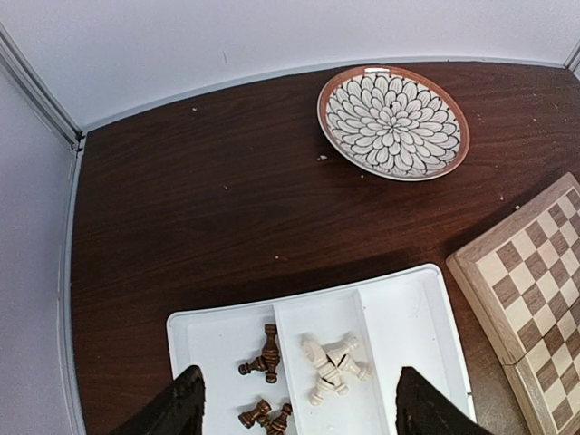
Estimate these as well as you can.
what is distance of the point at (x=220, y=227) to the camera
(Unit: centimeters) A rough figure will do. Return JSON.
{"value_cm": 34}
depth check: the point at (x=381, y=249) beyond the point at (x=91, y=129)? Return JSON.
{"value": false}
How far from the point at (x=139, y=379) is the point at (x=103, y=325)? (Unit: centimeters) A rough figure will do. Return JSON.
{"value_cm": 8}
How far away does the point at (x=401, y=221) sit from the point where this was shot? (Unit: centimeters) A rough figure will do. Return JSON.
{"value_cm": 34}
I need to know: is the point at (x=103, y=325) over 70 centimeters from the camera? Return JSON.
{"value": false}
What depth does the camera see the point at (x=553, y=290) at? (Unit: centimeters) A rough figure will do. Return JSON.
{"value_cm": 27}
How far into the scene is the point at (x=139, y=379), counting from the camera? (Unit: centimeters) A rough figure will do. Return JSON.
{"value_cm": 27}
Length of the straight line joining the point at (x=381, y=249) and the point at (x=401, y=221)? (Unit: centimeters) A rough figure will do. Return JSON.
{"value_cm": 4}
